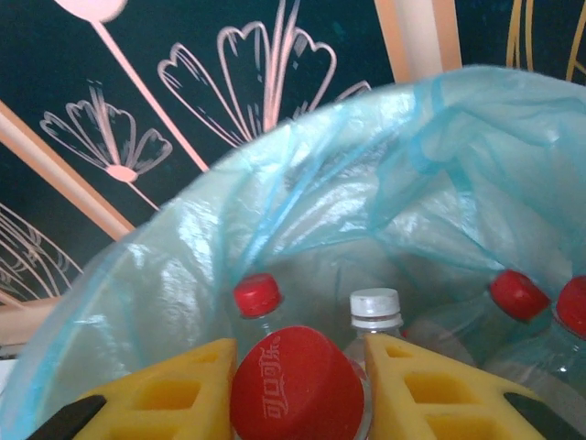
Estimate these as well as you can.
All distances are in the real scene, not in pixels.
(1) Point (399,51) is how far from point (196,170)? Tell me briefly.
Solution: Straight-line distance, point (196,170) to point (399,51): 7.8 inches.
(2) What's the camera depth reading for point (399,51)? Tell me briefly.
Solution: Point (399,51) sits 9.2 inches from the camera.
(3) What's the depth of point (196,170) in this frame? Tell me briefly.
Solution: Along the camera's viewing axis, point (196,170) is 13.2 inches out.
